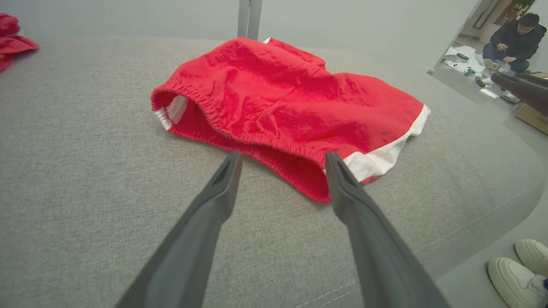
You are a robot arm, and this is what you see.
**Question:** Is point (x=321, y=108) nearer to the point the photo was taken from than point (x=247, y=274)?
A) Yes B) No
**Answer:** B

**Question:** Which of these is closer to the viewer: point (x=421, y=120) or point (x=214, y=19)?
A) point (x=421, y=120) B) point (x=214, y=19)
**Answer:** A

**Question:** How much distance lies between point (x=421, y=120) and point (x=214, y=19), point to point?
A) 0.654 meters B) 1.094 meters
**Answer:** A

**Question:** Say which is nearer to the lens: point (x=51, y=209) or point (x=458, y=157).
A) point (x=458, y=157) B) point (x=51, y=209)
**Answer:** B

